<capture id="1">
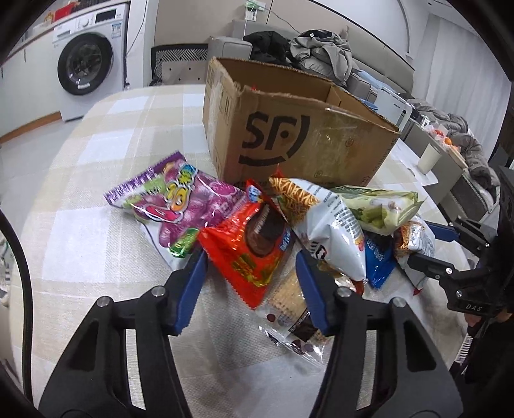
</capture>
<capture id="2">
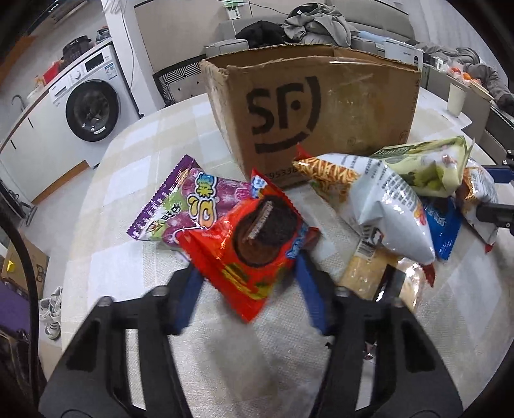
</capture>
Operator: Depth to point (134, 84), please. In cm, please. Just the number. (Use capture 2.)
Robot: 130.3
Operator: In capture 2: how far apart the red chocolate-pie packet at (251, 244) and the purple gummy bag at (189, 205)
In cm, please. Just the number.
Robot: 11.0
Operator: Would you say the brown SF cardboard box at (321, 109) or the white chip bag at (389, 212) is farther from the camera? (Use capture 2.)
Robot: brown SF cardboard box
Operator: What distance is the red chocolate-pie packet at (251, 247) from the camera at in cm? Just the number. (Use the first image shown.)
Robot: 15.4
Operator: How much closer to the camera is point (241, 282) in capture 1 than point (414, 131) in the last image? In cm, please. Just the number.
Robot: 10.3
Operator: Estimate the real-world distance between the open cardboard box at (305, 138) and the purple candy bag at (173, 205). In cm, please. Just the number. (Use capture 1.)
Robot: 14.7
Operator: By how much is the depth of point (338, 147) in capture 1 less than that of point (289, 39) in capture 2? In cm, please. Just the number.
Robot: 124.4
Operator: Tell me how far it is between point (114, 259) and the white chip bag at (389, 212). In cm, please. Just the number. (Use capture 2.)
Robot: 26.6
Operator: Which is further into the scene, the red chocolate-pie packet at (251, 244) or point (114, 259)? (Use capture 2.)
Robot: point (114, 259)
